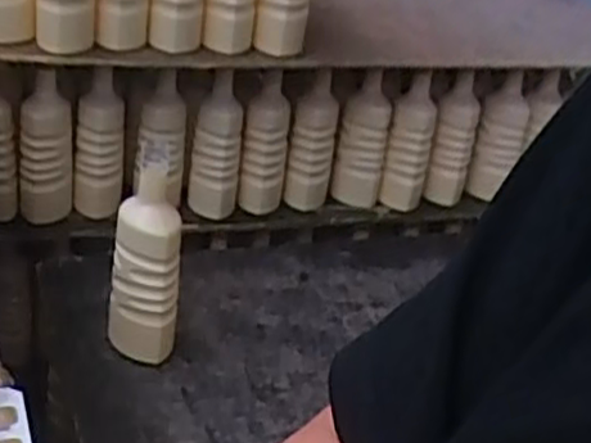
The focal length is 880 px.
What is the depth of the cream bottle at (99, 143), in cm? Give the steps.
Edges: (102, 67), (97, 219)
Real size: about 22.9 cm
Size in the image = sqrt((102 - 97)^2 + (219 - 67)^2) = 152 px
Depth = focal length * real size / size in the image = 880 * 22.9 / 152 = 132.6 cm
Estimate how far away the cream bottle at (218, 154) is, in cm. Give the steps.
Edges: (226, 69), (210, 219)
Real size: about 24.0 cm
Size in the image = sqrt((226 - 210)^2 + (219 - 69)^2) = 151 px
Depth = focal length * real size / size in the image = 880 * 24.0 / 151 = 139.9 cm
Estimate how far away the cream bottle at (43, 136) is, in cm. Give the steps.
Edges: (45, 68), (45, 224)
Real size: about 22.5 cm
Size in the image = 224 - 68 = 156 px
Depth = focal length * real size / size in the image = 880 * 22.5 / 156 = 126.9 cm
